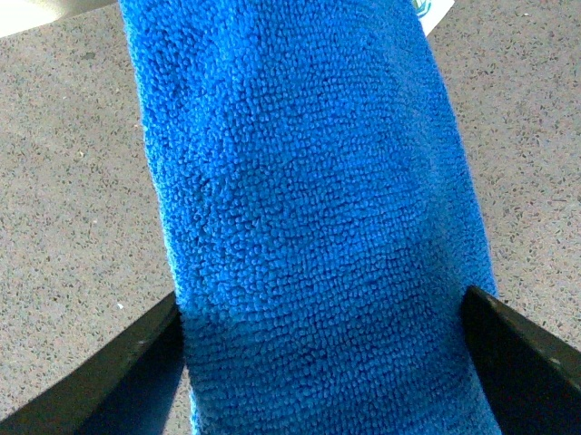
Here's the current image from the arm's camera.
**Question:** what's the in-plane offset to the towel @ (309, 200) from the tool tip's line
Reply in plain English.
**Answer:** For the TCP to aim directly at the towel, the required in-plane correction is 0.5 cm to the left and 3.2 cm up.

